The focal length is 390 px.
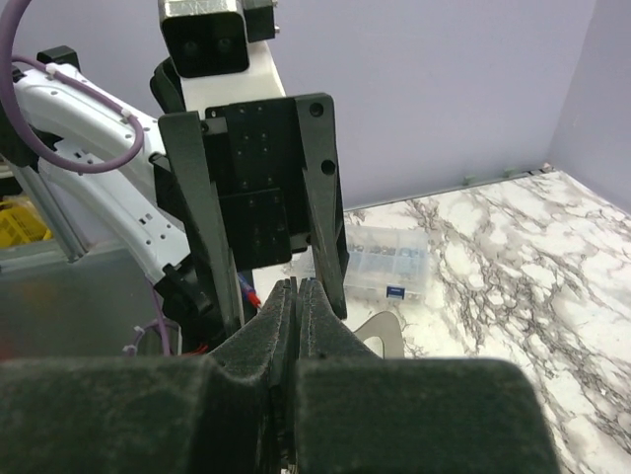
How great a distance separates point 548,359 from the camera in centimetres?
50.3

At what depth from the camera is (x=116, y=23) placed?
0.551 meters

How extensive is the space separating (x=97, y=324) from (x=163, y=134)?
53.2cm

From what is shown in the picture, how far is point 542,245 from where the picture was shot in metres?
0.673

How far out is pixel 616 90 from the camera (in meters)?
0.709

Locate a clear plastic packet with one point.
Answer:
(388, 263)

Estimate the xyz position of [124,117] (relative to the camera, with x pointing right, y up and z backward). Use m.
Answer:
(-0.190, 0.120, -0.376)

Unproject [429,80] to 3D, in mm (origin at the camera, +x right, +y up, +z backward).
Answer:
(211, 303, -731)

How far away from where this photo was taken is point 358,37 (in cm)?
65.6

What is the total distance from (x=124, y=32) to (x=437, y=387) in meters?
0.682

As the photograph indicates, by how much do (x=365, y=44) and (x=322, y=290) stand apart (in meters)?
0.649

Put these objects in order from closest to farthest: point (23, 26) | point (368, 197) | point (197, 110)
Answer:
point (197, 110)
point (23, 26)
point (368, 197)

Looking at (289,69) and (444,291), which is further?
(289,69)

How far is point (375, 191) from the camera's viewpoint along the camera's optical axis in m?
0.855

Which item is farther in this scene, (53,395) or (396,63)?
(396,63)

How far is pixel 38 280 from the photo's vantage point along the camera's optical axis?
0.702m

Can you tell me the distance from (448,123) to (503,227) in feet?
0.797

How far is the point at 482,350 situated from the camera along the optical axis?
1.714 ft
